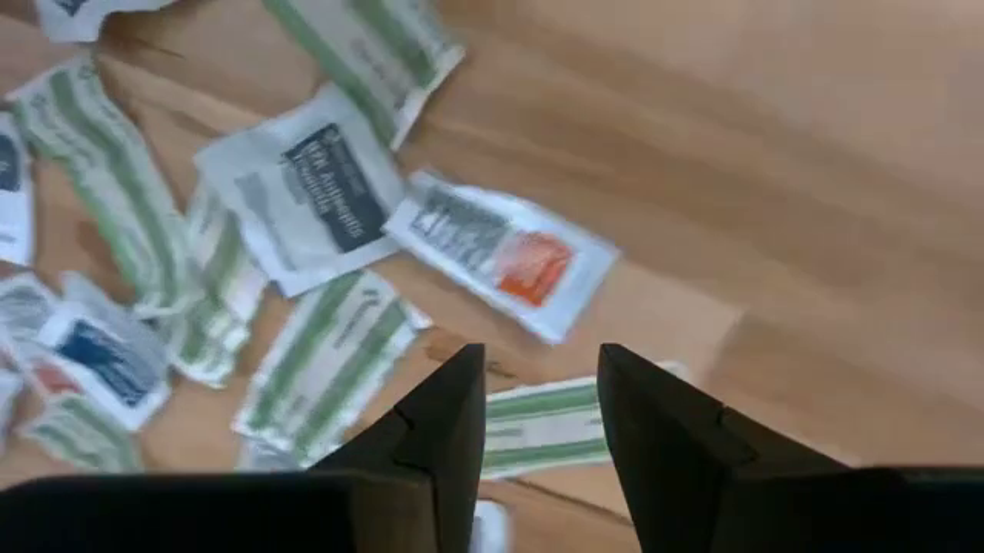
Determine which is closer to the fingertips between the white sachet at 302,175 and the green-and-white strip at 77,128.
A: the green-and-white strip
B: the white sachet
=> B
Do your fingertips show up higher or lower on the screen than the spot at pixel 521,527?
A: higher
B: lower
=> A
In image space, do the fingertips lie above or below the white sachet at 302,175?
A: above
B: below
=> B
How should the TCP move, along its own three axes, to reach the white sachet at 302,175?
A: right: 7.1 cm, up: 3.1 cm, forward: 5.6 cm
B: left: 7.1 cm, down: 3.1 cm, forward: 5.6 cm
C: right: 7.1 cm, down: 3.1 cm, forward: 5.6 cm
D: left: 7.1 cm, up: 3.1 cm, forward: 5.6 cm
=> D
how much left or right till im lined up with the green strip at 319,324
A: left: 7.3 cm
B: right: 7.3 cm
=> A
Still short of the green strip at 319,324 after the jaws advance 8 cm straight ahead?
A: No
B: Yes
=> A
